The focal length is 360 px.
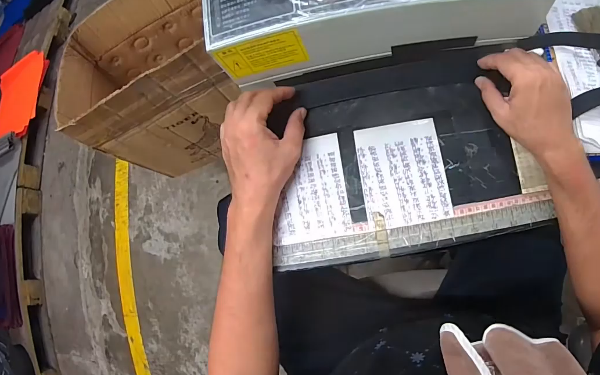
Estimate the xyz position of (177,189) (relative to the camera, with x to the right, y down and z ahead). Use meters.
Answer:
(-0.481, 0.007, 1.328)

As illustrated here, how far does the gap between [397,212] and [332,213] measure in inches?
3.05

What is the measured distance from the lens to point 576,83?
0.351 m

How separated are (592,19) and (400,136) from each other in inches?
13.53

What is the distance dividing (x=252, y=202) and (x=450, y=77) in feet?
0.948

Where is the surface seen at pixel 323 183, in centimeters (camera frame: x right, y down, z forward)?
(2.9, -0.5, 43.3)

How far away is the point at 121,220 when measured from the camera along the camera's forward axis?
1369mm

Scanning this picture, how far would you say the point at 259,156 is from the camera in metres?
0.395

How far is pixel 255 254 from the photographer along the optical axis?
15.57 inches

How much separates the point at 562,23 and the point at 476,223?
33.0 centimetres

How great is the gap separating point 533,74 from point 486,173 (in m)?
0.133

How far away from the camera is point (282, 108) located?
43.9 cm

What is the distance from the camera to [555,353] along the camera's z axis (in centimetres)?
24.2

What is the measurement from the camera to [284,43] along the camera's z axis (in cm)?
37.7

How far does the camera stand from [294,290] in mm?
626

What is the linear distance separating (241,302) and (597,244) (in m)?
0.408

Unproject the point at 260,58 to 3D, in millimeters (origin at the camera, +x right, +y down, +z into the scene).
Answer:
(-51, -149, 399)

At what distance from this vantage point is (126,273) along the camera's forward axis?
1335mm
